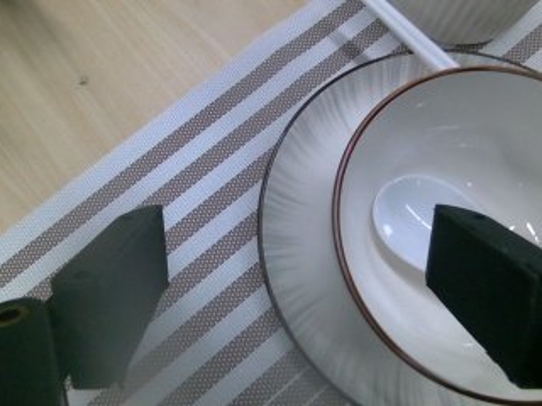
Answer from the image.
1. Which sits in front relative to the camera, the point at x=527, y=104 or the white ridged plate at x=300, y=246?
the point at x=527, y=104
2. Which sits in front relative to the camera, the point at x=214, y=76 or the point at x=161, y=379?
the point at x=161, y=379
3. Which sits in front relative to the camera, the point at x=121, y=54 or the white spoon at x=405, y=217?
the white spoon at x=405, y=217
